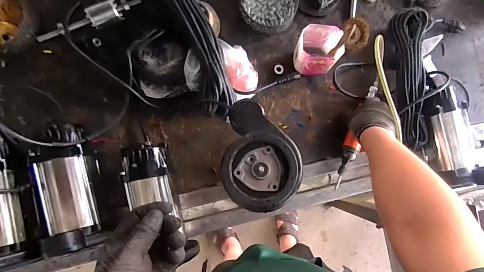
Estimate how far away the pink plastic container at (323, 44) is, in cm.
63.1
